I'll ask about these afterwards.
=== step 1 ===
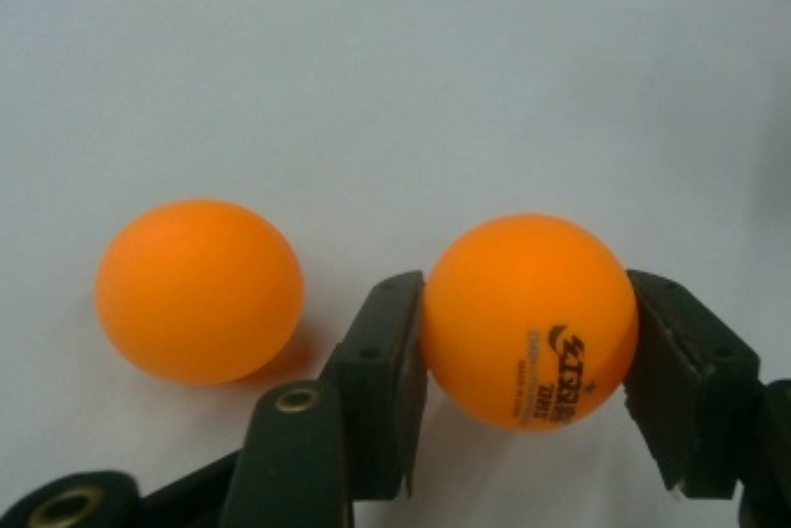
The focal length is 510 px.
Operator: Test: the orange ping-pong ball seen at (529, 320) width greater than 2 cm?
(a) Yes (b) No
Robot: a
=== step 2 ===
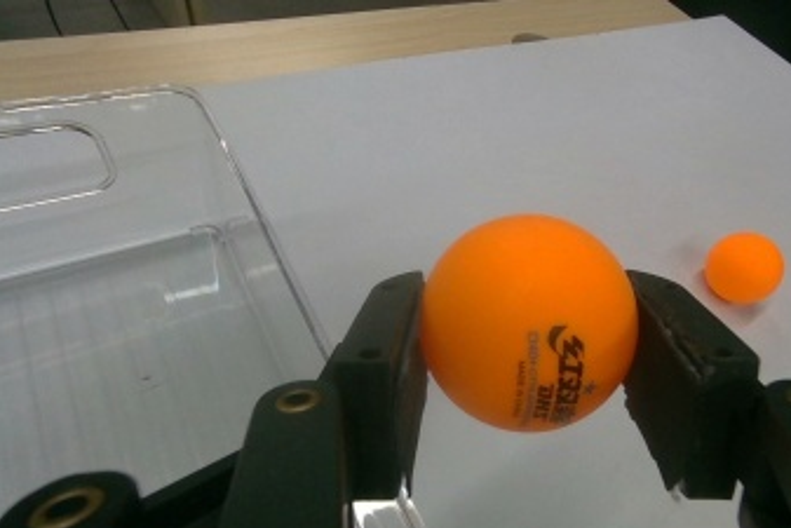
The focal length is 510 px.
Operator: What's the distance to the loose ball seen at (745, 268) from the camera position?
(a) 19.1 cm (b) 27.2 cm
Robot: b
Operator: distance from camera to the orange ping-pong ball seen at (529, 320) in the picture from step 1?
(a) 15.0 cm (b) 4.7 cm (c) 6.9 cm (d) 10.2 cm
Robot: c
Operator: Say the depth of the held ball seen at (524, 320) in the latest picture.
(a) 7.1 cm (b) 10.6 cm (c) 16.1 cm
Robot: a
